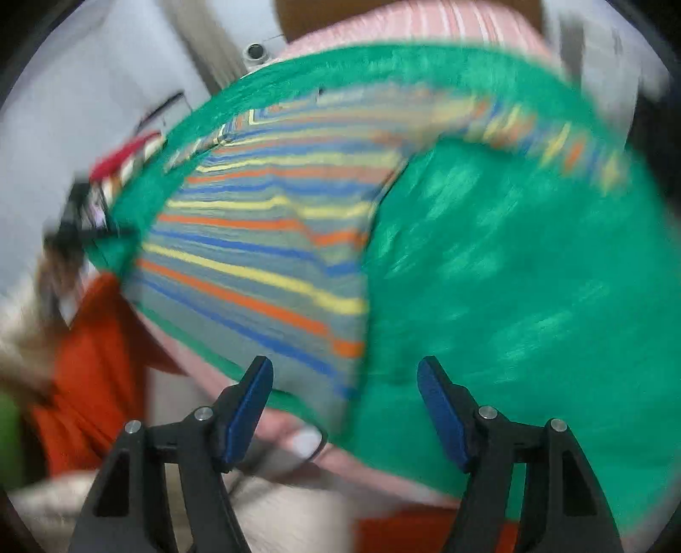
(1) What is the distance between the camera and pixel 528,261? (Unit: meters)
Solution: 0.163 m.
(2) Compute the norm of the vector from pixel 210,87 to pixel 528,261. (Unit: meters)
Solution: 3.044 m.
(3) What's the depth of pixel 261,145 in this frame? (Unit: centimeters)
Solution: 37.2 cm.
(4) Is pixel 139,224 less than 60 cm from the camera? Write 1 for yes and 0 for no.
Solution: 1
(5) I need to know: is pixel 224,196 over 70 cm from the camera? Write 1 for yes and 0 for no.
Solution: 0
